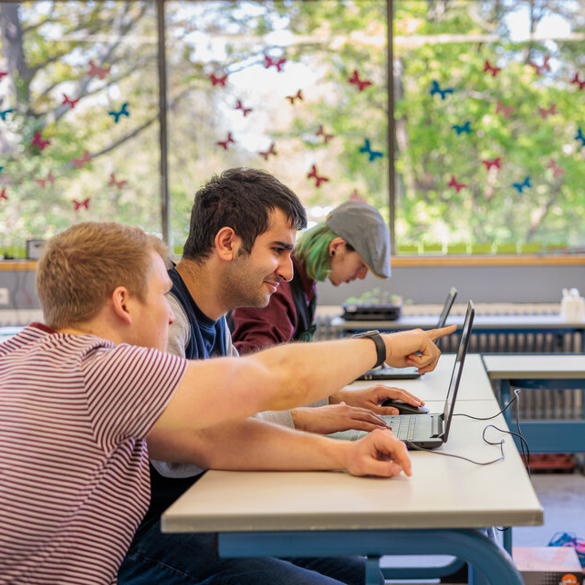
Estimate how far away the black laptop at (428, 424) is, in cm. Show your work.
Opposite edges: (474, 308), (387, 423)
True size ≈ 28.5 cm
Size in pixels = sqrt((474 - 387)^2 + (423 - 308)^2) = 144 px
Focal length ≈ 810 px
Distance = focal length * true size / size in pixels = 810 * 28.5 / 144 = 160.3 cm
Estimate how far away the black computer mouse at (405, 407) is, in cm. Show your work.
Opposite edges: (382, 403), (427, 413)
True size ≈ 10.5 cm
Size in pixels = sqrt((427 - 382)^2 + (413 - 403)^2) = 46 px
Distance = focal length * true size / size in pixels = 810 * 10.5 / 46 = 184.9 cm
